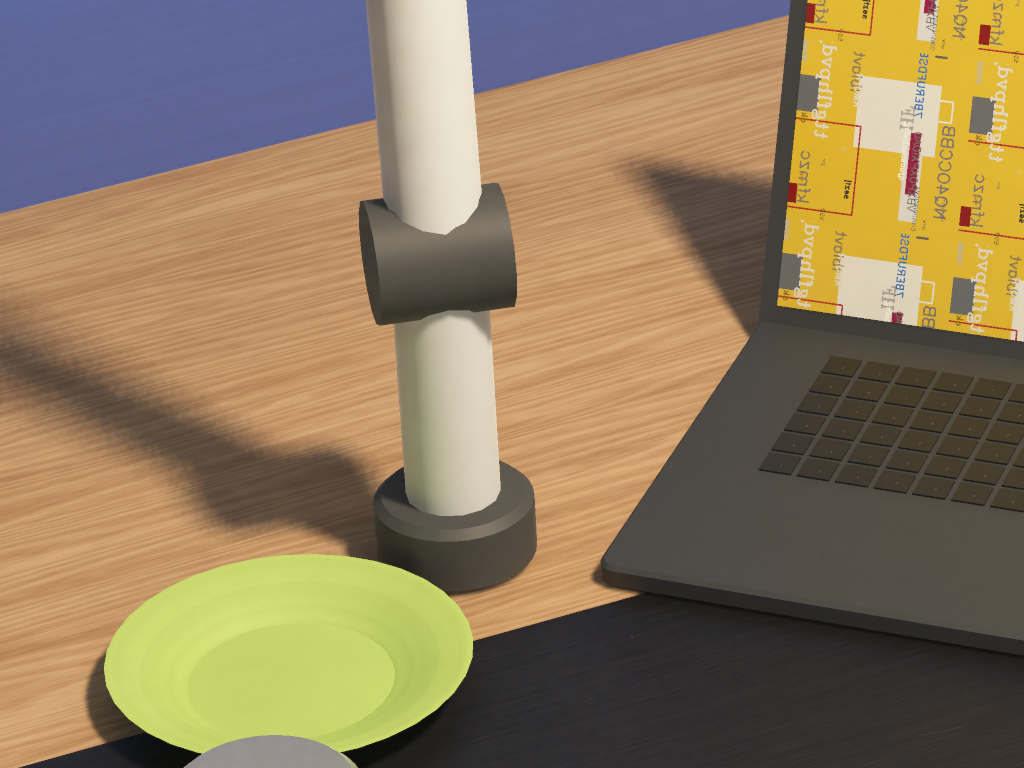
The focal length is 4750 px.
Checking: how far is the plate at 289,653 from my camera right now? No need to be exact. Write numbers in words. two hundred sixteen centimetres
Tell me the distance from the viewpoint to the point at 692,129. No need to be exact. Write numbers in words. two hundred fifty-nine centimetres
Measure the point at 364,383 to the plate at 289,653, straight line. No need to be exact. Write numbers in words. twenty-five centimetres
